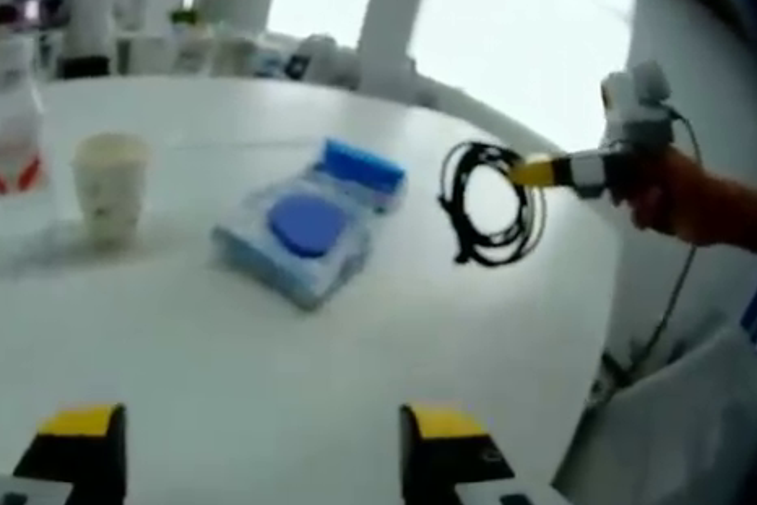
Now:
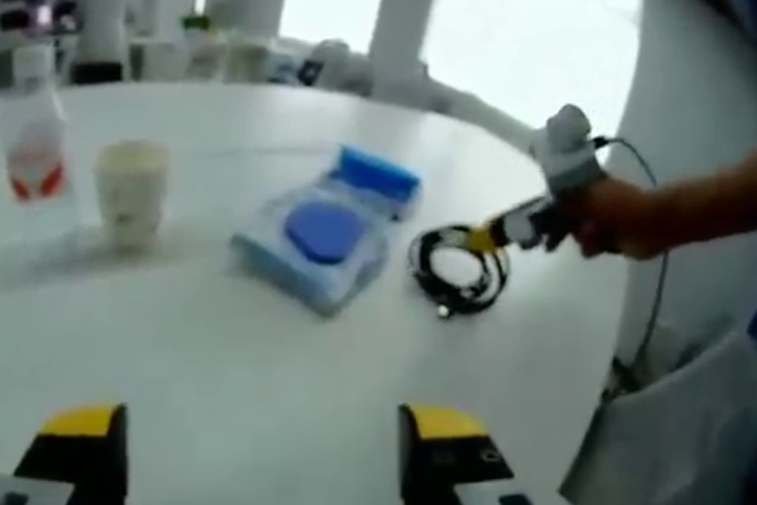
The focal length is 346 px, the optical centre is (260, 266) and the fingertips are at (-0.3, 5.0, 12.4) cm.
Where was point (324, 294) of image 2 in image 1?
[305, 288]
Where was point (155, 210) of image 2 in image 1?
[134, 203]
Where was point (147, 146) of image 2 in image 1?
[124, 140]
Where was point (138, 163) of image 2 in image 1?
[116, 156]
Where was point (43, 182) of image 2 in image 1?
[20, 176]
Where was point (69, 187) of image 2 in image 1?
[46, 181]
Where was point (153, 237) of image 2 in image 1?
[133, 231]
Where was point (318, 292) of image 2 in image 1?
[299, 286]
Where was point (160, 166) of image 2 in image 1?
[138, 159]
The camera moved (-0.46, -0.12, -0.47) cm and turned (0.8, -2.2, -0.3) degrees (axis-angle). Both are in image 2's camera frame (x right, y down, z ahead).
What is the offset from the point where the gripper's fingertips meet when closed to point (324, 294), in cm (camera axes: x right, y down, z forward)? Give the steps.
Same point in image 1: (305, 288)
Lens distortion: small
Without the rotation = (305, 288) rotated by (-0.8, 2.2, 0.3) degrees = (319, 293)
Parallax in x = 319 - 324 = -5 px, too small to triangulate
Depth ≈ 26.7 cm
Right of the camera = (x - centre x) * depth / focal length = (324 - 260) * 26.7 / 346 = 4.9 cm
Down from the camera = (y - centre y) * depth / focal length = (294 - 266) * 26.7 / 346 = 2.2 cm
From the fingertips = (right, down, depth) - fingertips = (4.9, 2.2, 26.7) - (-0.3, 5.0, 12.4) = (5.2, -2.8, 14.3) cm
Would the fingertips close on that exact spot? no
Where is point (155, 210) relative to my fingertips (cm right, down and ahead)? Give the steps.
Same point in image 1: (134, 203)
Lens distortion: small
Without the rotation = (134, 203) rotated by (-0.8, 2.2, 0.3) degrees = (149, 208)
Parallax in x = 149 - 155 = -6 px, too small to triangulate
Depth ≈ 27.1 cm
Right of the camera ≈ -8.6 cm
Down from the camera ≈ -4.6 cm
From the fingertips = (right, down, depth) - fingertips = (-8.6, -4.6, 27.1) - (-0.3, 5.0, 12.4) = (-8.3, -9.6, 14.7) cm
Would the fingertips close on that exact spot? no
